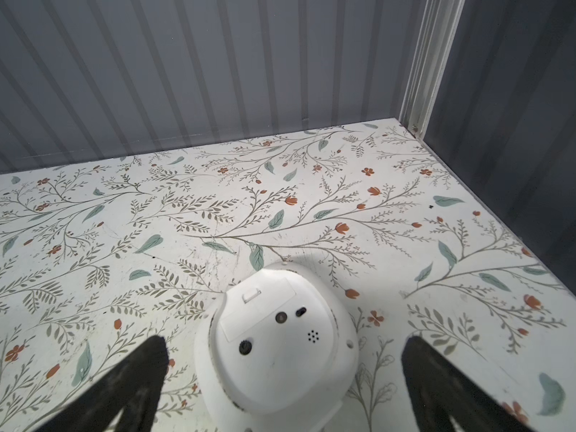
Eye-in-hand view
- Camera-to-surface at (x=412, y=359) range? Answer in cm.
- 9.2 centimeters
- Figure out whether the surface at (x=267, y=130) or the surface at (x=54, y=282) is nearer the camera.
- the surface at (x=54, y=282)
- At what distance from the camera does the surface at (x=231, y=296) appear? Answer in cm.
- 18.3 centimeters
- Please compute the straight-line distance between the surface at (x=210, y=107) and the surface at (x=394, y=86). Answer in cm.
- 33.1 centimeters
- I want to know how far the surface at (x=16, y=118) is from the camera. Answer in cm.
- 40.0 centimeters
